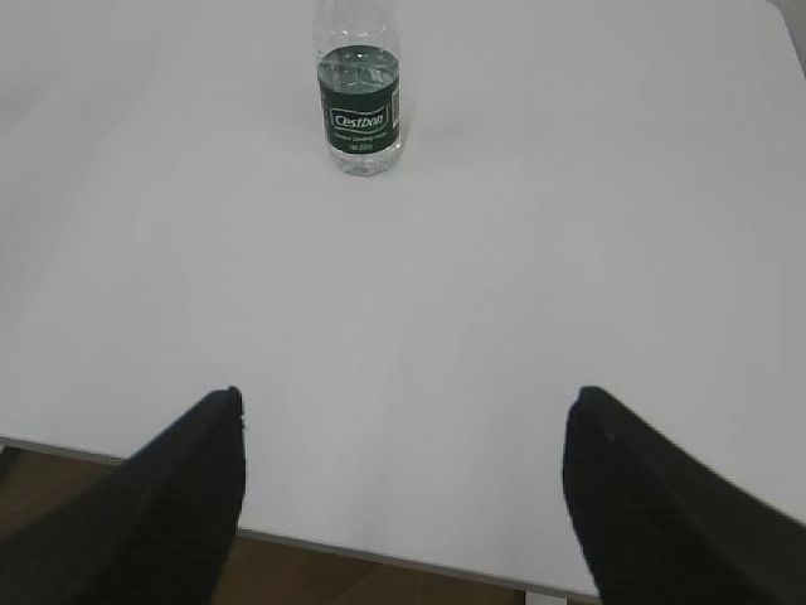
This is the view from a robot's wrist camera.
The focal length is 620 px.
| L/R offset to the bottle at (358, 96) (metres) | left 0.02 |
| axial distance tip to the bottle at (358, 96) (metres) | 0.34 |
